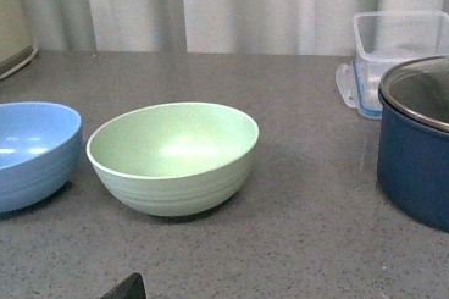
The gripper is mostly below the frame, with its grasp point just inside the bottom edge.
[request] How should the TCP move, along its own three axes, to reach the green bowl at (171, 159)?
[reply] left: 124 mm / down: 140 mm / forward: 321 mm
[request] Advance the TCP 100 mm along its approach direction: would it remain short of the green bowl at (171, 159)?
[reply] yes
